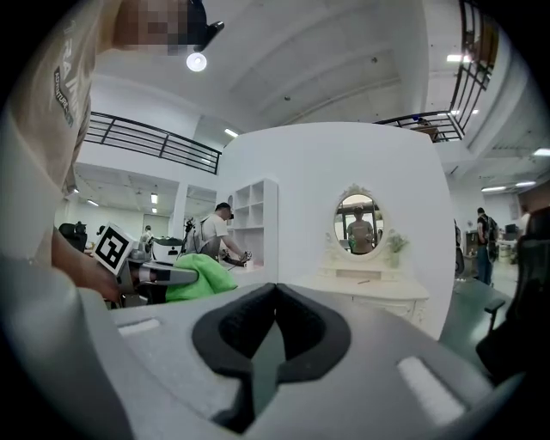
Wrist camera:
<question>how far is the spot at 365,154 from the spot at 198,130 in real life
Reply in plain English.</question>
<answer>The straight-line distance between the spot at 198,130 and the spot at 365,154 is 4.82 m.</answer>
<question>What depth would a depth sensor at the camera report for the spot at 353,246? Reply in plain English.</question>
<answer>Looking through the camera, the spot at 353,246 is about 1.14 m away.</answer>
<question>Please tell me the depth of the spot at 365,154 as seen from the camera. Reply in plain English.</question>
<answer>Measured from the camera, the spot at 365,154 is 1.11 m away.</answer>
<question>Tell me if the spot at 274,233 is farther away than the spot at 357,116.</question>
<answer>no</answer>
